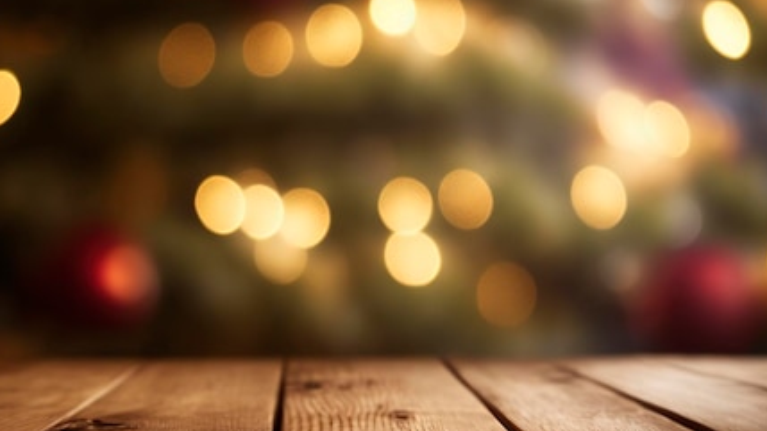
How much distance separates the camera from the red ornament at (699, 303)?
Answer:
74.6 centimeters
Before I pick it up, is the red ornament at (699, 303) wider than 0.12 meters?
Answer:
No
